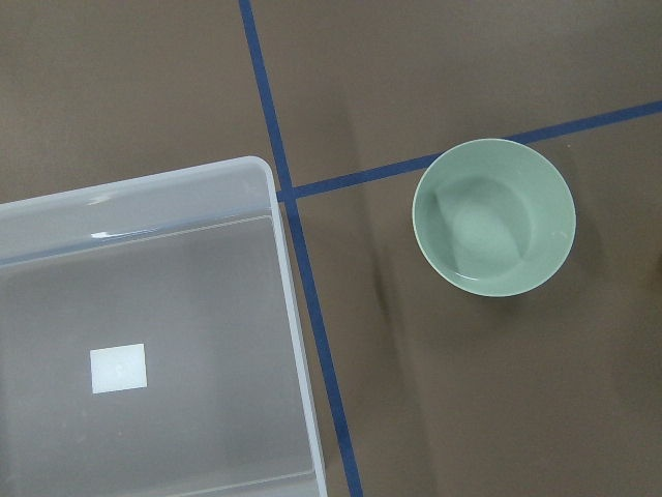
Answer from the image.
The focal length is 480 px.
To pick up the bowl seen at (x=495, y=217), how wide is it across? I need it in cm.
~12 centimeters.
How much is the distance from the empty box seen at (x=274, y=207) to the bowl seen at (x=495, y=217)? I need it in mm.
~196 millimeters.
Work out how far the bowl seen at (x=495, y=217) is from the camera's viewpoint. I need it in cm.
~40 centimeters.
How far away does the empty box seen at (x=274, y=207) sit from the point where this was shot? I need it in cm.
~31 centimeters.
